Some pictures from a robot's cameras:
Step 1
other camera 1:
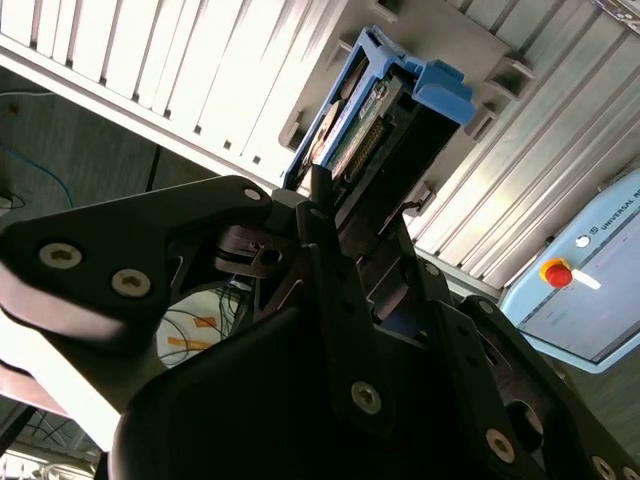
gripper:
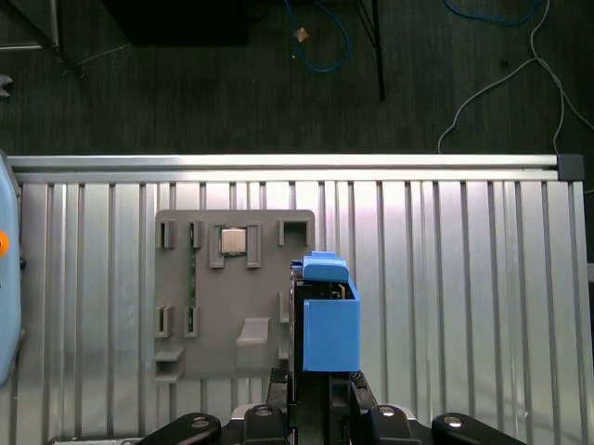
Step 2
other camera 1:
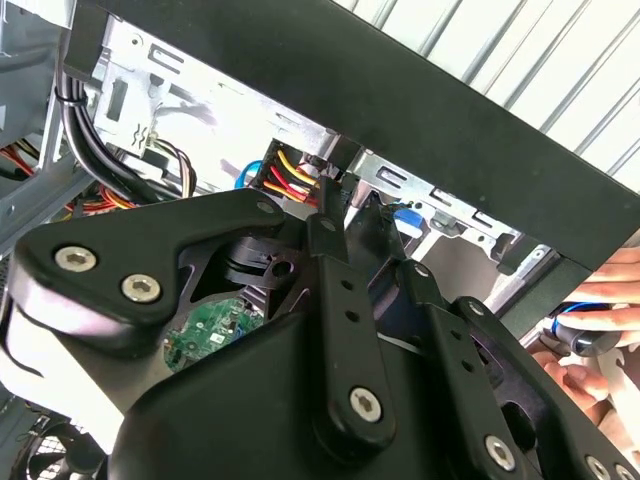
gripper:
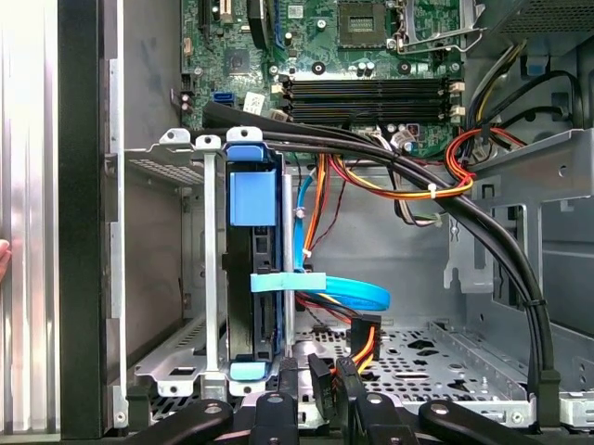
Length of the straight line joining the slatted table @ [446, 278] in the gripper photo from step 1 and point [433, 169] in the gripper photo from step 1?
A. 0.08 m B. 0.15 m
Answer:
B.
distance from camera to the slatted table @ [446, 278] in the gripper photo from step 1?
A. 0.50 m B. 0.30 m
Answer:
A.
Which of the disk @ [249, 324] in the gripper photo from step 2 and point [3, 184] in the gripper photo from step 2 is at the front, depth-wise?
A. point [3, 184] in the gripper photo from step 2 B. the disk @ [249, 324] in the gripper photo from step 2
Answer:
B.
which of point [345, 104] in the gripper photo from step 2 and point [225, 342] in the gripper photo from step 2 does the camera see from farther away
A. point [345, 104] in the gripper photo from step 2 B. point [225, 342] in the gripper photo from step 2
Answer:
A.
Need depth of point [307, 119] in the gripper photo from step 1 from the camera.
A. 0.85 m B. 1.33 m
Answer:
B.
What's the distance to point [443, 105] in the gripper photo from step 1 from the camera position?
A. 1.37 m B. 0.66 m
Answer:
A.
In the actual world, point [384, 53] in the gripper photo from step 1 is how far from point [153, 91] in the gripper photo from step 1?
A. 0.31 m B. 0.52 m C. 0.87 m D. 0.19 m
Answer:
C.
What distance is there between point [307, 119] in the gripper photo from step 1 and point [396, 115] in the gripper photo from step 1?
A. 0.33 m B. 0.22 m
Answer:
A.
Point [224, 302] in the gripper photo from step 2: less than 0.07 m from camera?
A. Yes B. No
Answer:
B.
